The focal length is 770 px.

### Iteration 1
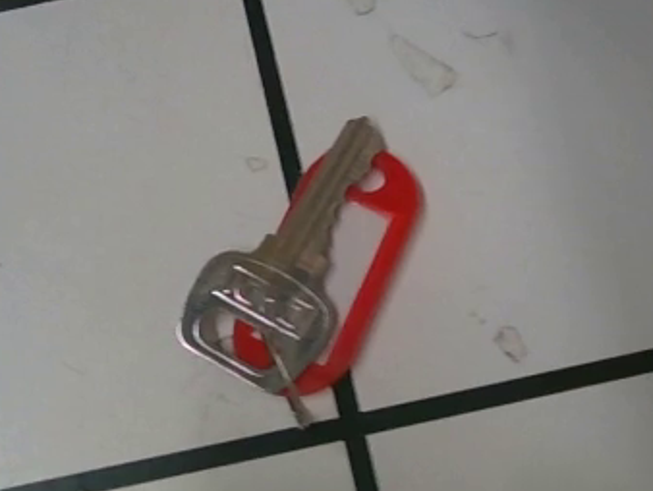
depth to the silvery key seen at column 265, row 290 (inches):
5.3
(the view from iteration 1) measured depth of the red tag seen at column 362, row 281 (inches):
5.4
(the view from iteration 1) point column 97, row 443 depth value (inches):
5.0

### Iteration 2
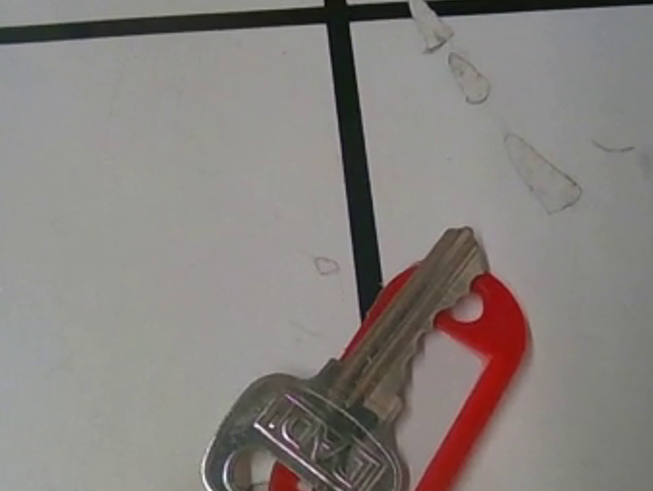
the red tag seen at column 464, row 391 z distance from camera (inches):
4.3
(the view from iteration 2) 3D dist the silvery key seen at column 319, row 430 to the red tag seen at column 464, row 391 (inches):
0.9
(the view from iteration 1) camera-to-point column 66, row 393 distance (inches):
5.1
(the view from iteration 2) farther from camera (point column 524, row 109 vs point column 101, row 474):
point column 524, row 109
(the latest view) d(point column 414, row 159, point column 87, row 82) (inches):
2.2
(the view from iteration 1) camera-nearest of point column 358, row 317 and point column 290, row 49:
point column 358, row 317
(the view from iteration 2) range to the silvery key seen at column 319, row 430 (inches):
4.0
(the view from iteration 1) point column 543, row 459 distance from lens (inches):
5.0
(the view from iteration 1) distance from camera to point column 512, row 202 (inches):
5.7
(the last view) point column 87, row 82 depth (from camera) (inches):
5.1
